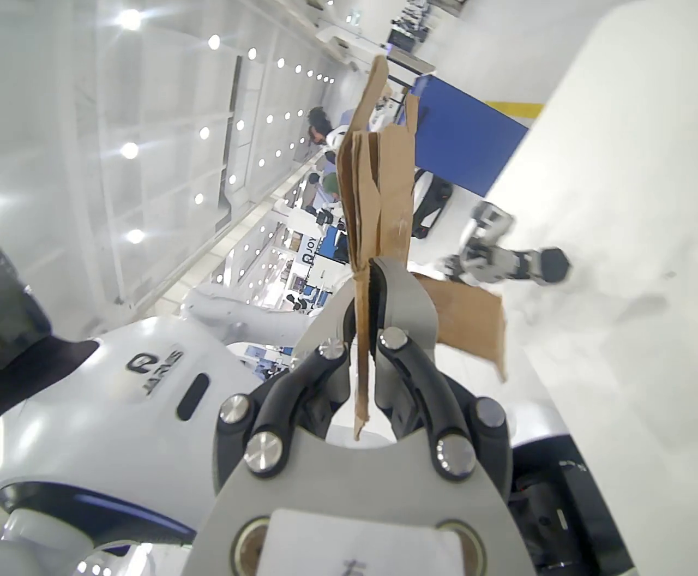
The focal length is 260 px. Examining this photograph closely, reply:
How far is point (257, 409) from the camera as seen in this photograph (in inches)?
2.76

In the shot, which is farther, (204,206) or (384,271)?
(204,206)

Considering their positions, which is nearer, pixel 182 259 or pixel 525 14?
pixel 525 14

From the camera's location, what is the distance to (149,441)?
0.917 feet

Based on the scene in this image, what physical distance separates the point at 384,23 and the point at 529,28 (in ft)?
13.422

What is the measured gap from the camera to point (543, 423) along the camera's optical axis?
60.9cm

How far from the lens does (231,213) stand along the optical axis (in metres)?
6.269

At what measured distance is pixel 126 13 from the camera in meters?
2.679

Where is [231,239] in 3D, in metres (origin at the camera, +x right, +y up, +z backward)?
(-2.853, 0.680, -5.991)

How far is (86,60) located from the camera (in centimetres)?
252.8

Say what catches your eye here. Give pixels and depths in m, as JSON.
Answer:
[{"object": "cardboard", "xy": [376, 186], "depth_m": 0.112}]

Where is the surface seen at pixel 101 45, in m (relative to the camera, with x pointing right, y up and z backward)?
(-2.892, 2.520, -2.599)

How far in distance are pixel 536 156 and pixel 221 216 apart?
21.177 ft

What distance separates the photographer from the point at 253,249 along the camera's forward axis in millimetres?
6156

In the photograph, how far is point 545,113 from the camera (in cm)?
57.6

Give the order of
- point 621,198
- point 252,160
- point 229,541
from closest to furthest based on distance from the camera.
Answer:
1. point 229,541
2. point 621,198
3. point 252,160

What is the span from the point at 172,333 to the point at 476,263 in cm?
47.1

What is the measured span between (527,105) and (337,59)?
216.02 inches
